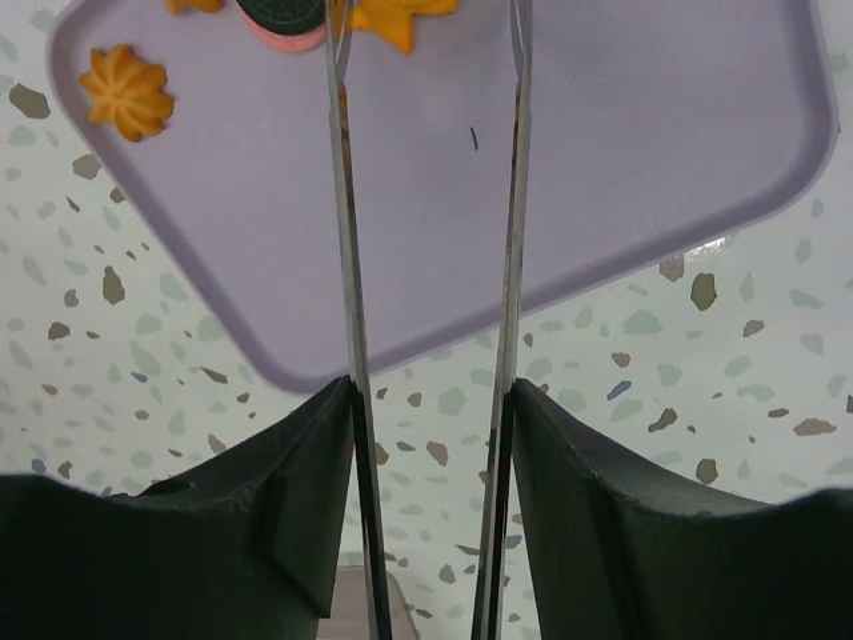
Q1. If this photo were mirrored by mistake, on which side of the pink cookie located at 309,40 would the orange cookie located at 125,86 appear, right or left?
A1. Right.

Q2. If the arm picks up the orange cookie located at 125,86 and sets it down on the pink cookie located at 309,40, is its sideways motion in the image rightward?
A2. Yes.

